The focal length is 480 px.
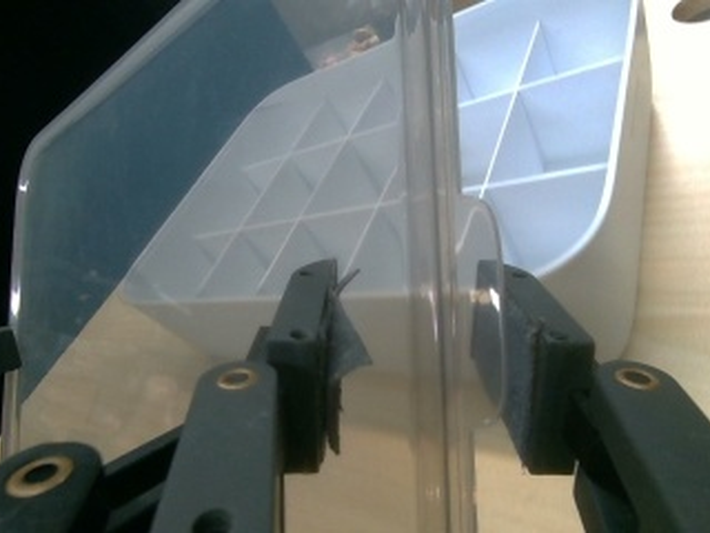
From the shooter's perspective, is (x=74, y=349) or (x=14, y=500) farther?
(x=74, y=349)

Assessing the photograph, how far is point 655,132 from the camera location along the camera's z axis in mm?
278

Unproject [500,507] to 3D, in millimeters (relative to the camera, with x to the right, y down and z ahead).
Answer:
(57, 95, 189)

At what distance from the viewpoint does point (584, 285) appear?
5.98 inches

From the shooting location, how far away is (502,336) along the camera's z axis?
0.09 m

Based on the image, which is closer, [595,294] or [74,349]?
[595,294]

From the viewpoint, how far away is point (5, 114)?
1.09 metres

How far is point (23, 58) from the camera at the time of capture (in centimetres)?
110.0

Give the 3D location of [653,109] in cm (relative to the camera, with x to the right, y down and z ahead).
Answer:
(18.4, -9.6, 29.1)

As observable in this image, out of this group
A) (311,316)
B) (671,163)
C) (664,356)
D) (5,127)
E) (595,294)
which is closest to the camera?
(311,316)

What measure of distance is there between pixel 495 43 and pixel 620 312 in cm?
22.6

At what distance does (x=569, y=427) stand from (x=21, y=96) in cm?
136.6

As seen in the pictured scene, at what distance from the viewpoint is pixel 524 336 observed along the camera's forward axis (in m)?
0.08

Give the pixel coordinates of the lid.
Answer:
(438,167)

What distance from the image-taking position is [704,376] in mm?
178

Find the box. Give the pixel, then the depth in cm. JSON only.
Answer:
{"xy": [560, 143], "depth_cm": 28.2}

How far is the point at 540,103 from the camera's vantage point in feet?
0.89

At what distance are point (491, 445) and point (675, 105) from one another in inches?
9.19

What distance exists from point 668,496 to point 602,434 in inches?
0.62
